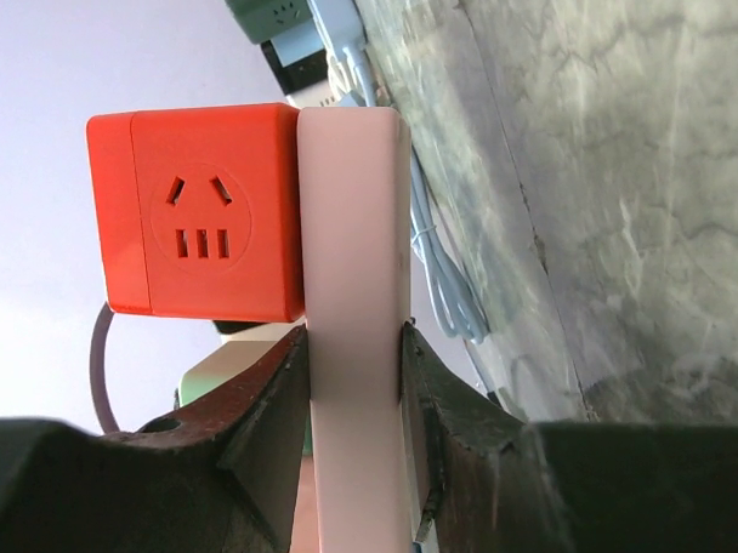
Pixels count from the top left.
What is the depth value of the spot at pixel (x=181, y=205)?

approximately 10.7 centimetres

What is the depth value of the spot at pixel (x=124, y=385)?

approximately 71.3 centimetres

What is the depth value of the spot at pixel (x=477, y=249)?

approximately 25.0 centimetres

